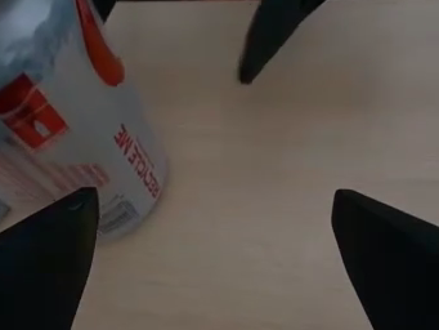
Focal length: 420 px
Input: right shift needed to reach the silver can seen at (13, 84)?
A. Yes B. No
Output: B.
